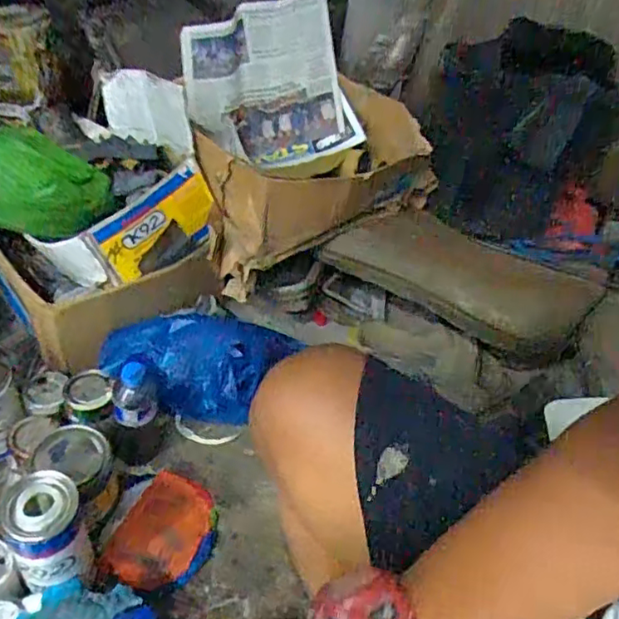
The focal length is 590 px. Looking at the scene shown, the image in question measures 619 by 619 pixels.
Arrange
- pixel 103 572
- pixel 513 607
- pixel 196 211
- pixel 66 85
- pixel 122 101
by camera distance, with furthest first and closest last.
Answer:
pixel 66 85, pixel 122 101, pixel 196 211, pixel 103 572, pixel 513 607

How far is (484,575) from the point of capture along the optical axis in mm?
354

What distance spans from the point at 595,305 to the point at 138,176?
0.772m

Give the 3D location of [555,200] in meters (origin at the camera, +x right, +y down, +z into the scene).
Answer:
(0.434, -0.193, 1.057)

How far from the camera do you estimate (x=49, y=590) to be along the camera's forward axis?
687mm

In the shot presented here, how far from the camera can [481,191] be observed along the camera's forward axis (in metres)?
1.006

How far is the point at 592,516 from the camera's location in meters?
0.348

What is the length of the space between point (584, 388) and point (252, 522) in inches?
23.75

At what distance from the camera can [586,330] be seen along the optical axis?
0.989 m

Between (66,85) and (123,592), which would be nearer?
(123,592)

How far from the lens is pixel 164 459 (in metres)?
0.917

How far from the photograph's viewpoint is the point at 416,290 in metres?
1.011

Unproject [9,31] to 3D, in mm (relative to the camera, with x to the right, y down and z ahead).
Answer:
(-563, -522, 1073)

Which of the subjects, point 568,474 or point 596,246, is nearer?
point 568,474

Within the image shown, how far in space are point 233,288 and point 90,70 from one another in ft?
2.039

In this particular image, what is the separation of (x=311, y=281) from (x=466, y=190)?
1.015 feet

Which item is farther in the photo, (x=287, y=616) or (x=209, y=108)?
(x=209, y=108)

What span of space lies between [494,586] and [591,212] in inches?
33.07

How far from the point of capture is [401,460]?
453mm

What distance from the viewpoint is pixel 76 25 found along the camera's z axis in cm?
115.5

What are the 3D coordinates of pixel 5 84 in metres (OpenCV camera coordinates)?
(-0.603, -0.447, 1.137)

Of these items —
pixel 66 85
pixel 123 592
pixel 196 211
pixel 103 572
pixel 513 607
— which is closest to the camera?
pixel 513 607

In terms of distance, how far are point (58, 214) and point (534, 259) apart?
0.805 meters
